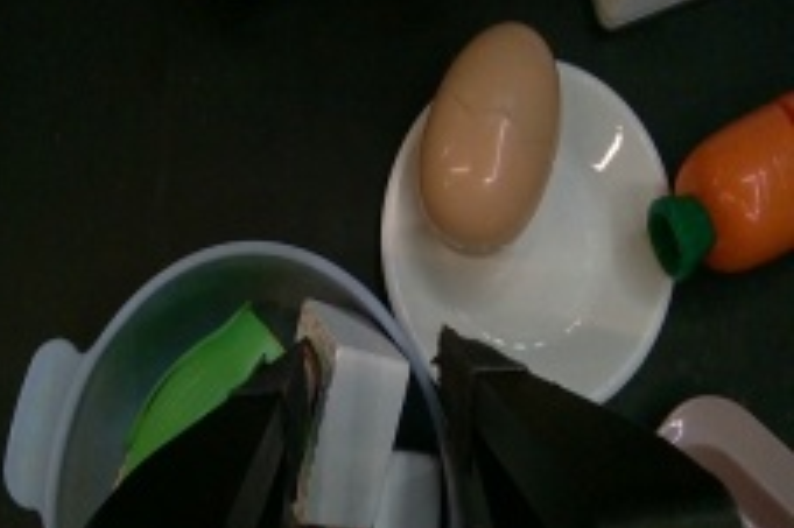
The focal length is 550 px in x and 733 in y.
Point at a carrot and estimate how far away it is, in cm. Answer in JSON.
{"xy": [739, 201], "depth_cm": 16.1}
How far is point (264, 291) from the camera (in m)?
0.169
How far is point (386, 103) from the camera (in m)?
0.214
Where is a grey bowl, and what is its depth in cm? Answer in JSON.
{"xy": [68, 445], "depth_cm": 16.1}
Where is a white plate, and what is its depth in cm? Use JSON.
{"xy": [596, 326], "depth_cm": 18.6}
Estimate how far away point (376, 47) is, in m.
0.219
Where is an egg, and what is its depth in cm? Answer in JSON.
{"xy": [487, 138], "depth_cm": 16.5}
